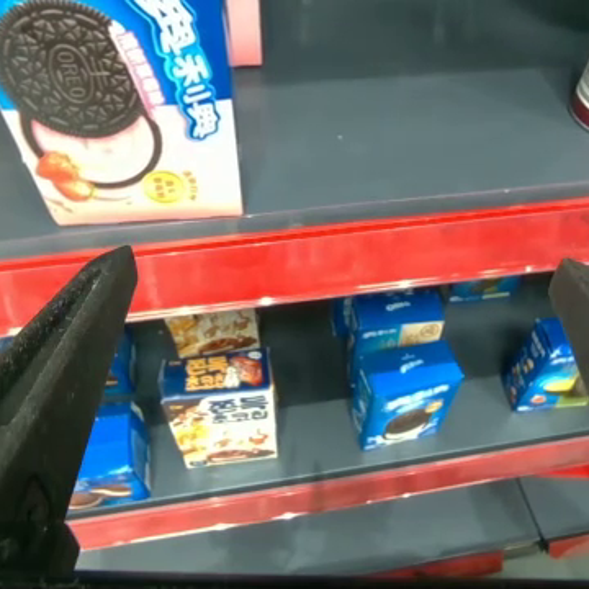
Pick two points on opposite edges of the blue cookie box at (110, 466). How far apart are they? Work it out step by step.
Physical size ≈ 11.1 cm
Edge pixels: (109, 405), (112, 505)
Size in pixels = √((112 − 109)² + (505 − 405)²) = 100 px
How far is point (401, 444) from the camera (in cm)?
64.6
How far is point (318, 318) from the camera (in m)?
0.734
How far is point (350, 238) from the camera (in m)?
0.286
